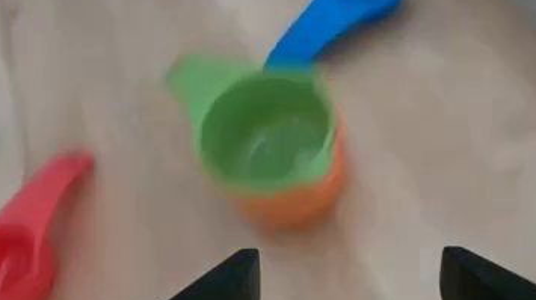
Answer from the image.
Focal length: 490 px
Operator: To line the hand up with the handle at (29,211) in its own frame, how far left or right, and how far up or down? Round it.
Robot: left 19 cm; down 7 cm
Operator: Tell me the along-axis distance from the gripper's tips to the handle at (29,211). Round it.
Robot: 19 cm
